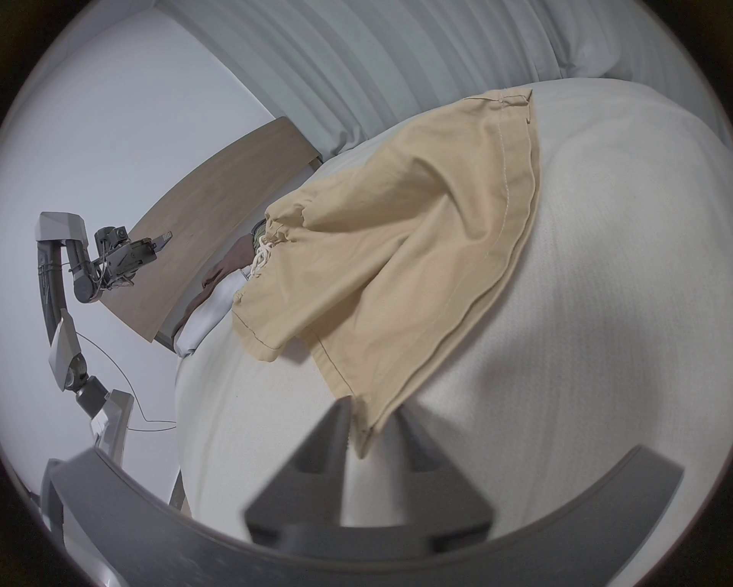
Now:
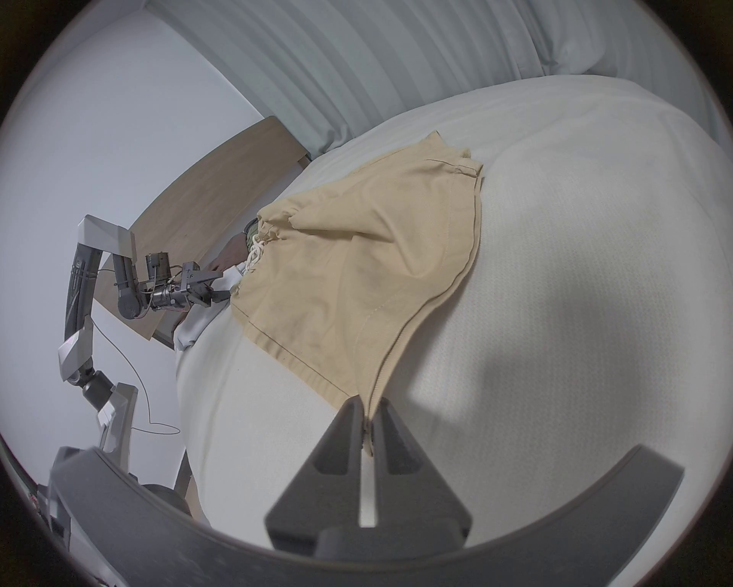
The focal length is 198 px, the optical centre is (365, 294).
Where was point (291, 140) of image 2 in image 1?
[303, 141]
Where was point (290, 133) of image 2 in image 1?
[301, 134]
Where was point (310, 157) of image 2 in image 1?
[322, 159]
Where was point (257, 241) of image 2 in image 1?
[264, 242]
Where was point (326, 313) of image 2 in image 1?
[353, 340]
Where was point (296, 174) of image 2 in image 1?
[307, 176]
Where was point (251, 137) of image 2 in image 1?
[262, 137]
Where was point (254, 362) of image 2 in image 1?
[257, 391]
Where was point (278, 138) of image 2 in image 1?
[289, 139]
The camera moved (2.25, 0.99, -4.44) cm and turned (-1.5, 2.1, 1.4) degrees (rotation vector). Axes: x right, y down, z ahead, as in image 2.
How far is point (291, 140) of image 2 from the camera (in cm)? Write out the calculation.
In image 1: (303, 141)
Lens distortion: too large to triangulate
Depth by eye ≈ 112.2 cm
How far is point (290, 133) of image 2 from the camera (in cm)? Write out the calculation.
In image 1: (301, 134)
Lens distortion: too large to triangulate
Depth by eye ≈ 110.5 cm
